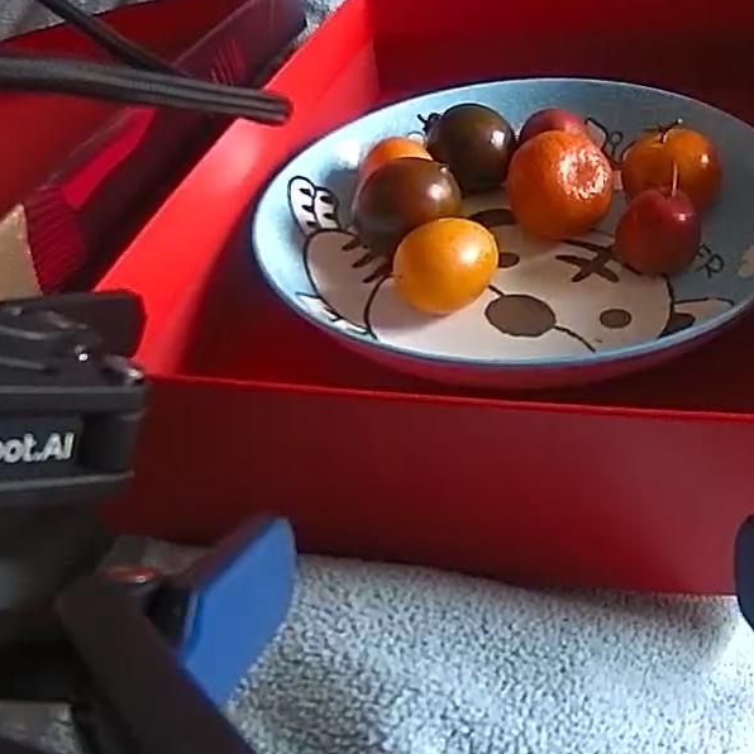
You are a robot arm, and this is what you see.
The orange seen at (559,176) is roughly 1.6 in across.
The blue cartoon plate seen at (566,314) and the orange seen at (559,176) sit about 2.2 in from each other.
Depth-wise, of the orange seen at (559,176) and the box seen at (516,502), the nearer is the box.
